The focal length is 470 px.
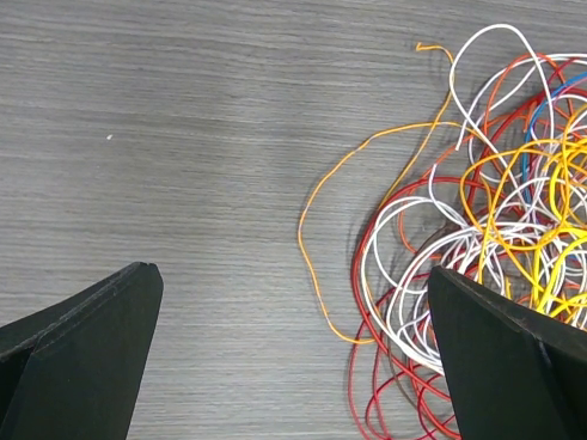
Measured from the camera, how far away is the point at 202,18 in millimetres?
272

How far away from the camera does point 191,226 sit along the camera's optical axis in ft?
0.944

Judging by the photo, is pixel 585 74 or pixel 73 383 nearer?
pixel 73 383

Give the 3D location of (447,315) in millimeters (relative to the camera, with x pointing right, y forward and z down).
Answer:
(43, 129, 26)

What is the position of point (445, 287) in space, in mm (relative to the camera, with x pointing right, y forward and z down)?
(43, 131, 19)

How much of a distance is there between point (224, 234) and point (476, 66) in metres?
0.193

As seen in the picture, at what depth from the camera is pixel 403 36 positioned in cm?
28.9

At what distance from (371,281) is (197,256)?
0.368ft

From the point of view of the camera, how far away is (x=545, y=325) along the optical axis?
0.093 metres

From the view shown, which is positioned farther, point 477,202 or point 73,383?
point 477,202

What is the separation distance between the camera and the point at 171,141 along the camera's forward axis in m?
0.279

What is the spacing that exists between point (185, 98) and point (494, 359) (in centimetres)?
23.1

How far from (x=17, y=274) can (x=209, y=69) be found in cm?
16.6

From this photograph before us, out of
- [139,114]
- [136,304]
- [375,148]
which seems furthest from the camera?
[375,148]

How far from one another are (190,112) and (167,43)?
0.135 ft

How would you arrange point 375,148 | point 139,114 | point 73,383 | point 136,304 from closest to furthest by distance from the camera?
point 73,383 < point 136,304 < point 139,114 < point 375,148

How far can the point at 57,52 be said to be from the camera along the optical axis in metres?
0.265

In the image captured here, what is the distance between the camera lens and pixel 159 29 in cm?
27.0

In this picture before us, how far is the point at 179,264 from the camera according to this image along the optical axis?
0.290 meters

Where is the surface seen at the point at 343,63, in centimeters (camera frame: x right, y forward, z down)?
(3.1, 28.6, -9.6)

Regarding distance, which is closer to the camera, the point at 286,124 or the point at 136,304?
the point at 136,304

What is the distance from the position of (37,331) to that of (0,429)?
2.1 centimetres

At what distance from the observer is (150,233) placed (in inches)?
11.21
